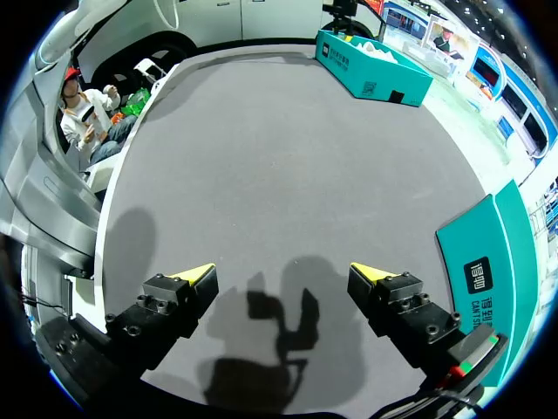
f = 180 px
**Question:** Which is closest to the camera between point (x=254, y=106) and point (x=186, y=182)? Tell me briefly.
**Answer:** Going with point (x=186, y=182).

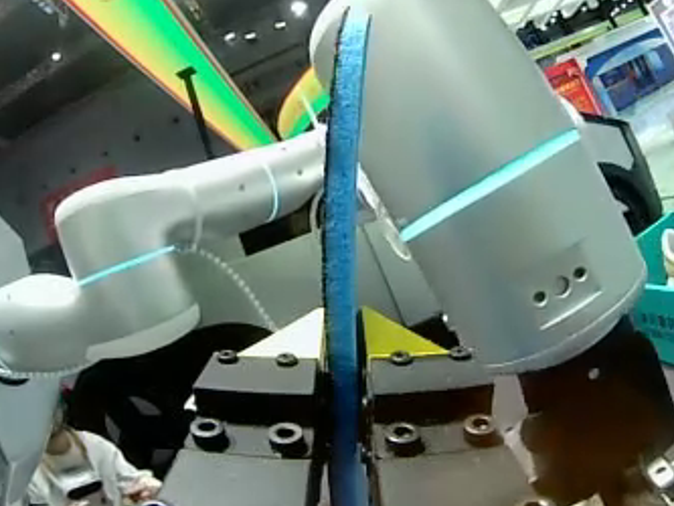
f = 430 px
**Question:** Which is closest to the camera between point (x=120, y=96) and point (x=86, y=59)? Tell me briefly.
**Answer:** Going with point (x=86, y=59).

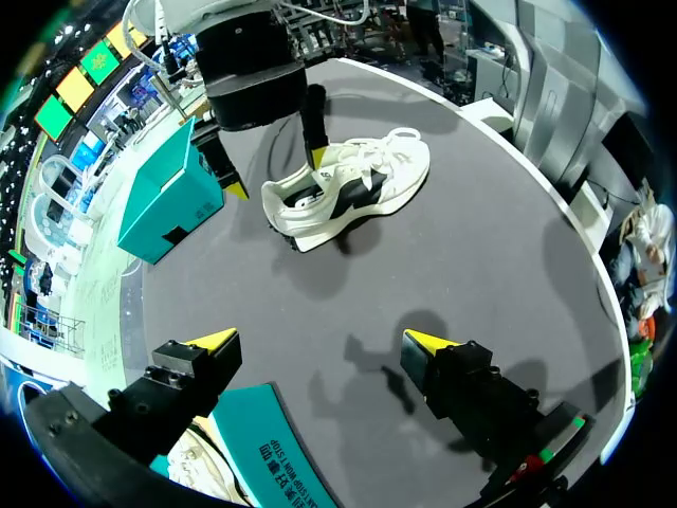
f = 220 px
**Question:** Which is closest to the camera between point (x=367, y=188) and point (x=160, y=178)? Tell me briefly.
**Answer:** Going with point (x=367, y=188).

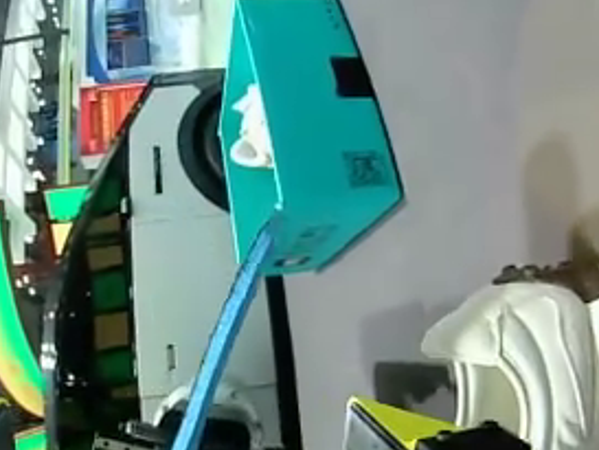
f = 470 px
**Question:** Which is closest to the camera between point (x=527, y=424) and point (x=360, y=16)? Tell me briefly.
**Answer:** Going with point (x=527, y=424).

